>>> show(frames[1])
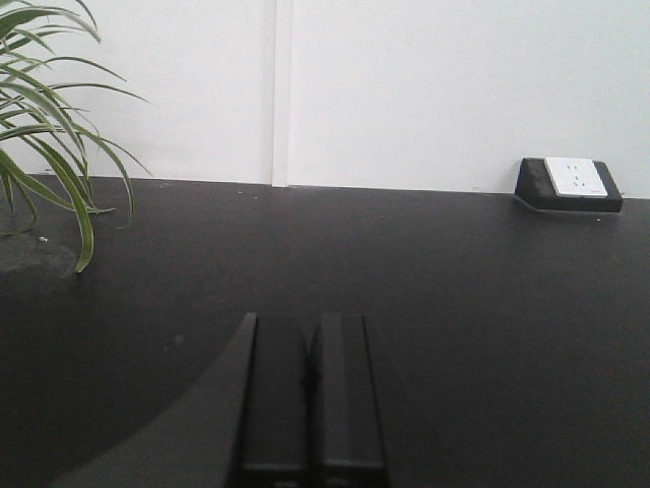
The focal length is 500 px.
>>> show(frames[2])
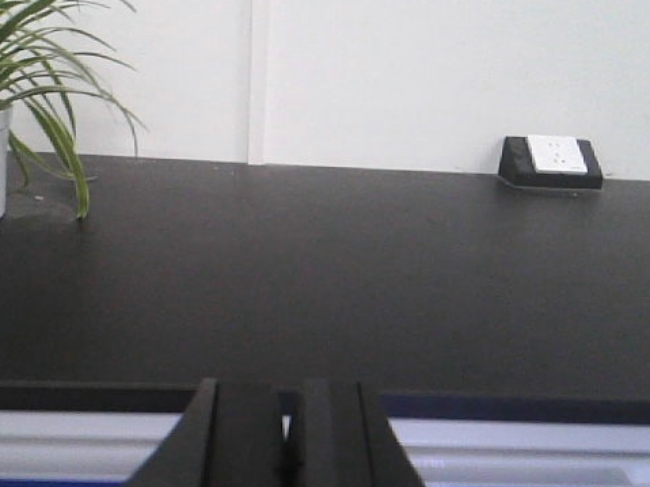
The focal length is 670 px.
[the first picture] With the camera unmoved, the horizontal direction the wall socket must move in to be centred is left.
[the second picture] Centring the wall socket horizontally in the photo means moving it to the left.
